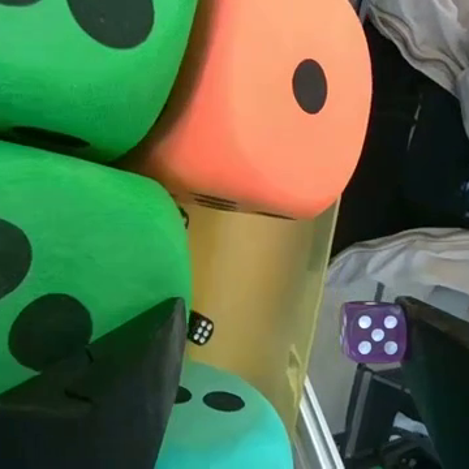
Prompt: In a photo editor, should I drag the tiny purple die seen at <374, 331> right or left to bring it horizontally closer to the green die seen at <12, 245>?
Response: Left.

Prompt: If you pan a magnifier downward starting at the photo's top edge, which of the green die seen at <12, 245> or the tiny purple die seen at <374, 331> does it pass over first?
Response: The green die.

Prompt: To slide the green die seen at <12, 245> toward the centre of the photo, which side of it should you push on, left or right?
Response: Left.

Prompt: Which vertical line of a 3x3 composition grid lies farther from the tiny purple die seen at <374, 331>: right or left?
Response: Left.

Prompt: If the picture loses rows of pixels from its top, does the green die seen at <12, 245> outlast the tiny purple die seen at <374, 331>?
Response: No.

